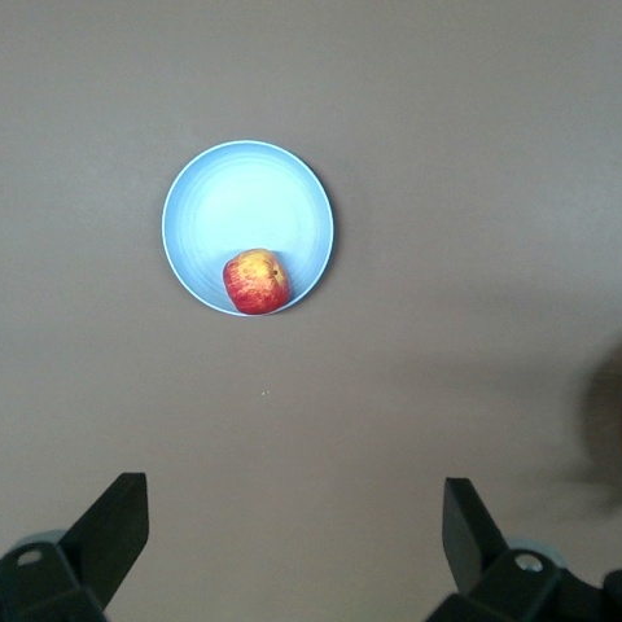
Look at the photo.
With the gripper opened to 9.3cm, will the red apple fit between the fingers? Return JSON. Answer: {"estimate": true}
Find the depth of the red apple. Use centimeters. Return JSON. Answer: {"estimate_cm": 53.7}
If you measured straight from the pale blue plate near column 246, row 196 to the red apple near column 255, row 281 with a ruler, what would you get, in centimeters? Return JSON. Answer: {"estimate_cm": 11.7}
